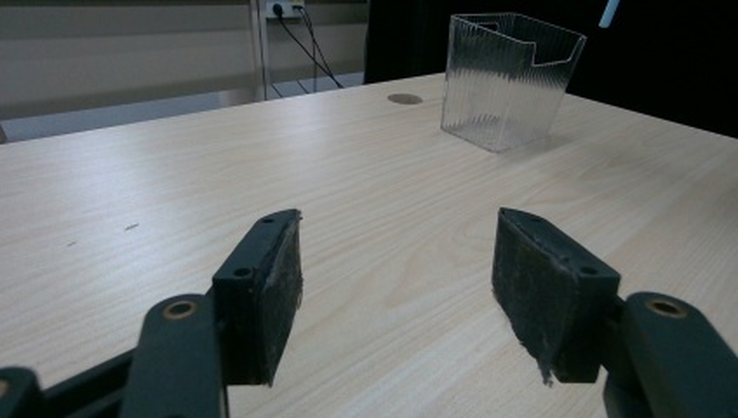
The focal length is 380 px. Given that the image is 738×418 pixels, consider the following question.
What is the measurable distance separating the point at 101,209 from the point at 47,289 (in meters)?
0.078

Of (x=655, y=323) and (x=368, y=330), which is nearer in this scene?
(x=655, y=323)

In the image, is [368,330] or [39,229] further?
[39,229]

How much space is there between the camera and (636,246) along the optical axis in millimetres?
260

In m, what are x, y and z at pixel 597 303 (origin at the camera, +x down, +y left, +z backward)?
(0.017, -0.042, -0.068)

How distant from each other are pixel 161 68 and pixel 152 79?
0.048 meters

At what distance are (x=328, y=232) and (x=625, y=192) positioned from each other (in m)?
0.262

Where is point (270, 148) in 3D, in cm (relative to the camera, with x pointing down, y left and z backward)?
(-5.7, 9.4, -35.9)

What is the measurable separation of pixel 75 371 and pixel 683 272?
0.338 metres

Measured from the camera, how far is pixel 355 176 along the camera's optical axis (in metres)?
0.323

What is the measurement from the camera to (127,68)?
1268mm

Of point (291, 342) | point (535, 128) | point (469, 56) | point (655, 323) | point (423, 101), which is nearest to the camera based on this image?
point (655, 323)

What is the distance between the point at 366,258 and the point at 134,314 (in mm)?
127

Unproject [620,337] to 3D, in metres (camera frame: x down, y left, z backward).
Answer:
(0.022, -0.044, -0.065)

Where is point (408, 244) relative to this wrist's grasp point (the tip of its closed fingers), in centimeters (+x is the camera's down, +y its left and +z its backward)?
(1.6, -1.6, -13.5)

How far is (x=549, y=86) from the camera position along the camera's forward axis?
36.9 centimetres

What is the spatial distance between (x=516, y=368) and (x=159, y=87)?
153.0cm

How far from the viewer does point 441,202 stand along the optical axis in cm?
29.4

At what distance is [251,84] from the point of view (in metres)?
1.589

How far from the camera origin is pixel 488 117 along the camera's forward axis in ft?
1.206

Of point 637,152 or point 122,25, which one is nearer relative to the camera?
point 637,152

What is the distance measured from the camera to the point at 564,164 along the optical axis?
366 millimetres

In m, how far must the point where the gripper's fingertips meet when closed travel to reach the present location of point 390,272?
0.116

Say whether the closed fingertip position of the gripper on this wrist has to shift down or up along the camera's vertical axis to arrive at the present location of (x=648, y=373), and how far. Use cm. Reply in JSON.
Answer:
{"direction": "down", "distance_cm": 1.6}

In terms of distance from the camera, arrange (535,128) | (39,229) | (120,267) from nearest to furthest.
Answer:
1. (120,267)
2. (39,229)
3. (535,128)

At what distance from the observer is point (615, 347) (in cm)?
6.7

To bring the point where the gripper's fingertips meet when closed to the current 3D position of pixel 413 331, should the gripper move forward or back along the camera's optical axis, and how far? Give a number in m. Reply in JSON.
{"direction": "forward", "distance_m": 0.076}
